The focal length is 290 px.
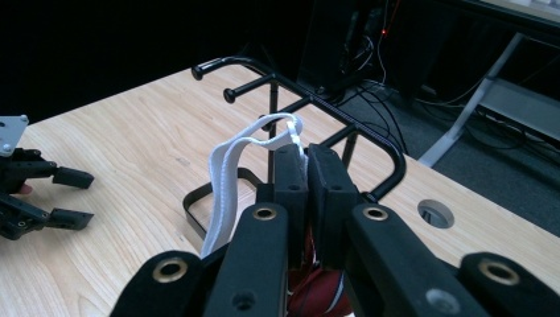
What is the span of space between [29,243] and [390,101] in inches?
75.57

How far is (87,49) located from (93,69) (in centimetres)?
7.2

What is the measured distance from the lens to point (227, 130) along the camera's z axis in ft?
1.610

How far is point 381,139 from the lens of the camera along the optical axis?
0.196 meters

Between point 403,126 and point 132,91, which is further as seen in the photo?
point 403,126

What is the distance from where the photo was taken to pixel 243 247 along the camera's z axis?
60mm

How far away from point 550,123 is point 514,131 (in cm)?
48.7

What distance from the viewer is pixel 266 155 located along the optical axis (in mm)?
453

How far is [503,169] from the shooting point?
1.496 m

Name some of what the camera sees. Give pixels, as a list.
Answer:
- rack (317, 106)

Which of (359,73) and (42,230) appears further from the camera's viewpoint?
(359,73)

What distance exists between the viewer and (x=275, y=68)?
5.294 feet

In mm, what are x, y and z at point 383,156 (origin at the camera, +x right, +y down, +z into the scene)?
(173, -3, 475)

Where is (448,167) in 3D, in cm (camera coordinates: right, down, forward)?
(87.1, 4.5, 147.3)

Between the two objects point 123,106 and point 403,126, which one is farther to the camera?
point 403,126

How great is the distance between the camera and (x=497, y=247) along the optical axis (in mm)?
367

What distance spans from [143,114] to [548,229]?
1.633 meters

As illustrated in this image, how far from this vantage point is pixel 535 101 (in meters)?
1.296
